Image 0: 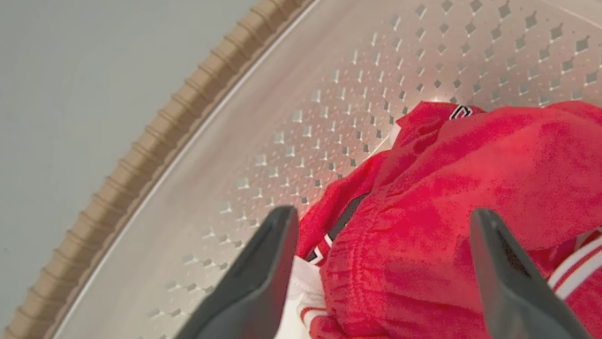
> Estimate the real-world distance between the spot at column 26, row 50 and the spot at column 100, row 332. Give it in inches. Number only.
13.0
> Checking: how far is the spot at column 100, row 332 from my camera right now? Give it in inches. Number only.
6.1
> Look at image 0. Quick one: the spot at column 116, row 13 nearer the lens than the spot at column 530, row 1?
no
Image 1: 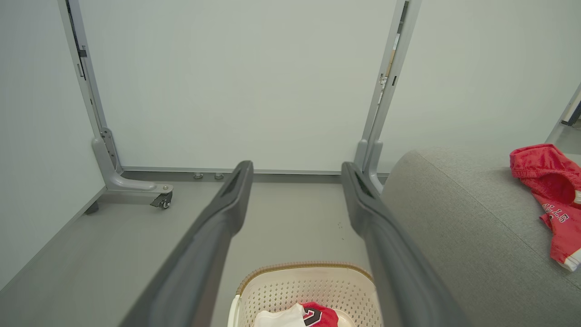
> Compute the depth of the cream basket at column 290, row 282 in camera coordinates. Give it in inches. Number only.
19.5
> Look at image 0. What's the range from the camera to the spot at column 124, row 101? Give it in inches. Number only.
14.5
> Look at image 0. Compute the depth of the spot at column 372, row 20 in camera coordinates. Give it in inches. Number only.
7.2
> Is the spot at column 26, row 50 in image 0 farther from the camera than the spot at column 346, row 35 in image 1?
no
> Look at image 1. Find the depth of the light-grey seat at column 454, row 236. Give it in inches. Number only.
18.2
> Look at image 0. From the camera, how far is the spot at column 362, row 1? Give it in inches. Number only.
6.8
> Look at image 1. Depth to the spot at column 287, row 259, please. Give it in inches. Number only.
26.3
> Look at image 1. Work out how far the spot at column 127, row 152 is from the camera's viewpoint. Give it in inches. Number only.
32.6
